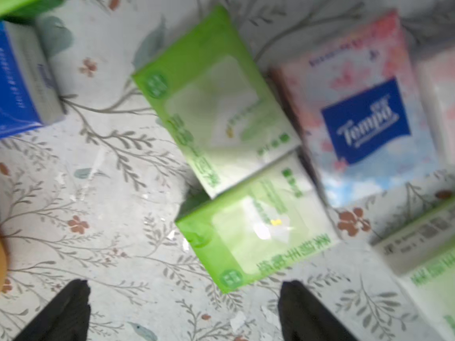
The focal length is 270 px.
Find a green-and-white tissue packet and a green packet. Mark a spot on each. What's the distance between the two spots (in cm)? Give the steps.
Green-and-white tissue packet: pixel (208, 94), depth ≈ 13.0 cm
Green packet: pixel (255, 230), depth ≈ 14.4 cm
Offset in the image plane ≈ 7.2 cm
Depth offset = 14.4 - 13.0 = 1.4 cm
Straight-line distance = √(offset in the image plane² + depth offset²) = √(7.2² + 1.4²) = 7.3 cm
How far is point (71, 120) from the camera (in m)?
0.171
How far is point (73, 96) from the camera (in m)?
0.166
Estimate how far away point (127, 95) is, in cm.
16.3
